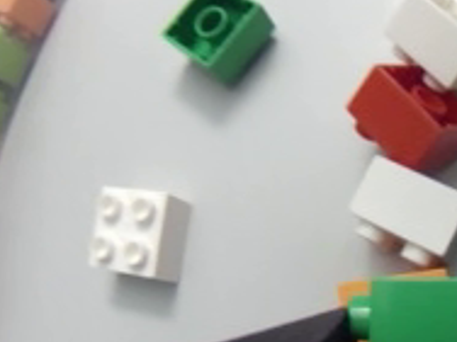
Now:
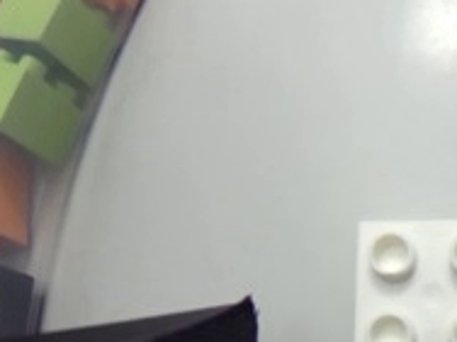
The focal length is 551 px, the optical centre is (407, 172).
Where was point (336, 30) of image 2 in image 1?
[140, 60]
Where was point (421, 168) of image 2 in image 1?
[161, 153]
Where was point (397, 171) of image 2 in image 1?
[149, 154]
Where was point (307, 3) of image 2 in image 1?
[130, 40]
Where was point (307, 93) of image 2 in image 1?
[117, 101]
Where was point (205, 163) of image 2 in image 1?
[65, 141]
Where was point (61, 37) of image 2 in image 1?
out of view
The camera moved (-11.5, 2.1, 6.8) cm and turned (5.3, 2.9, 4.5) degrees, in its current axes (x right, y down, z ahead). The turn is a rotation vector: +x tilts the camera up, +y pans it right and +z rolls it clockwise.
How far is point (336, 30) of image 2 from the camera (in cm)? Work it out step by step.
Same point in image 1: (140, 60)
Lens distortion: too large to triangulate
Depth ≈ 15.4 cm
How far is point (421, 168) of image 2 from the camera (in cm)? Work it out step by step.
Same point in image 1: (161, 153)
Lens distortion: too large to triangulate
Depth ≈ 13.6 cm
